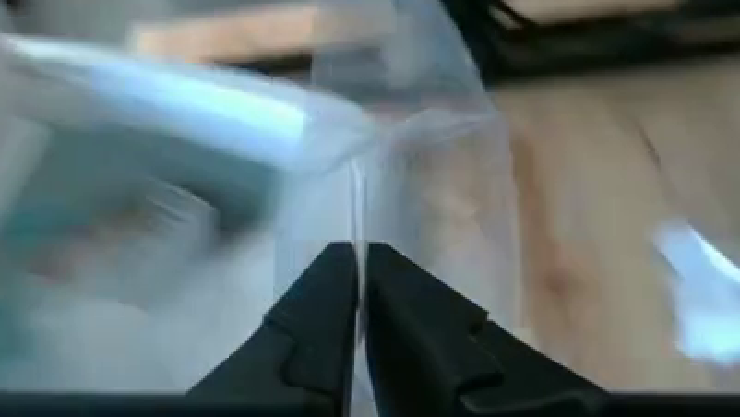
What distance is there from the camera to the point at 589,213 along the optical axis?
0.517 metres

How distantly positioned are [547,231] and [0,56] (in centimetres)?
41.9

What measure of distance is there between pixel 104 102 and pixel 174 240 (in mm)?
72

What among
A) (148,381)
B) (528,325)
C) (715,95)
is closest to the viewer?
(148,381)

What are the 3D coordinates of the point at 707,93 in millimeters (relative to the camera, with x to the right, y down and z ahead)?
(306, -106, 569)

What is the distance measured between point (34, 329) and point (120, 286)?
0.048 m

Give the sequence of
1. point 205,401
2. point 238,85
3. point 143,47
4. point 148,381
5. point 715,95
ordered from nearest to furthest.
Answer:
point 205,401 → point 238,85 → point 148,381 → point 715,95 → point 143,47

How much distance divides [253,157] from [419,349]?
16.7 centimetres

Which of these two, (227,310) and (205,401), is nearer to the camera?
(205,401)

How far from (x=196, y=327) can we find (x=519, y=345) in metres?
0.211

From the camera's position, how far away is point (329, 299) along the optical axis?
0.080 m

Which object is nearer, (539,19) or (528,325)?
(528,325)

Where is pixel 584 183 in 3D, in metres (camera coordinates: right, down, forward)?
(0.182, -0.022, 0.533)

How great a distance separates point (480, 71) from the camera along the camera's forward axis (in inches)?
23.83

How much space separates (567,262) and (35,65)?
406 mm

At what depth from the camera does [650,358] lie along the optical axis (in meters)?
0.448

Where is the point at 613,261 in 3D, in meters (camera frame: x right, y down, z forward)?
(0.188, 0.040, 0.492)

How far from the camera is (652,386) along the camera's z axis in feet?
1.436

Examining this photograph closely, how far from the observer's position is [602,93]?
586mm

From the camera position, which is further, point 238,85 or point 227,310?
point 227,310

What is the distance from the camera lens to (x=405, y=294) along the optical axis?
0.276 ft

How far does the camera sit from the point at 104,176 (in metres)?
0.279

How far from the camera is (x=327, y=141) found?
18.9cm
